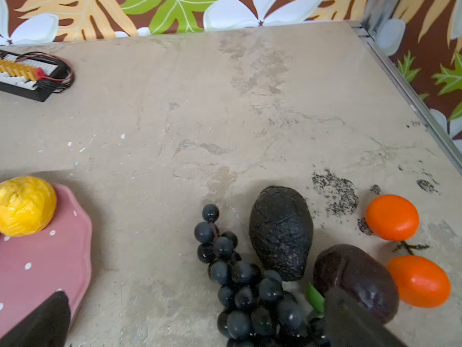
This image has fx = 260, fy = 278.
Of the dark avocado at 280,222 and the dark purple fruit at 209,212, the lower depth value goes to the dark avocado.
The dark avocado at 280,222 has a width of two inches.
A string stretched from the dark purple fruit at 209,212 to the yellow pear at 25,198 would measure seven inches.
The camera's distance to the yellow pear comes out to nine inches.
